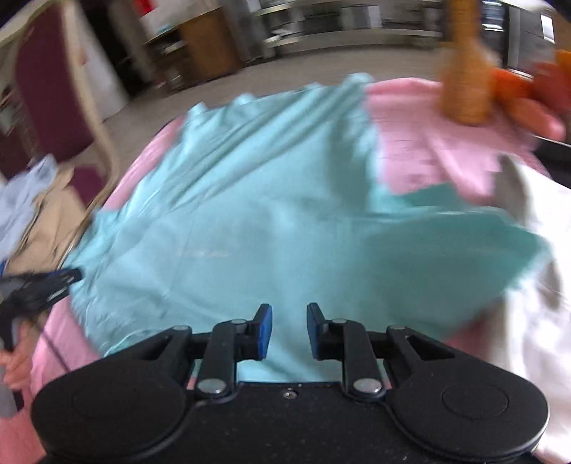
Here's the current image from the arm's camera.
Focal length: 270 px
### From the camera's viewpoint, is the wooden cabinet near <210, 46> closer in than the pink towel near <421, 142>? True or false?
False

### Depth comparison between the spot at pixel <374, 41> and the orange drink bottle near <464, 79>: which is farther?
The spot at pixel <374, 41>

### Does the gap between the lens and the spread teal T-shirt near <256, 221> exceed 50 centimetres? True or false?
False

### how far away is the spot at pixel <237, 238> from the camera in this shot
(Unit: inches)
10.0 inches

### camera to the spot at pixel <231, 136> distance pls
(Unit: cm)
37.7 centimetres

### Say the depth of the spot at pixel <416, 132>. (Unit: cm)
29.2 centimetres

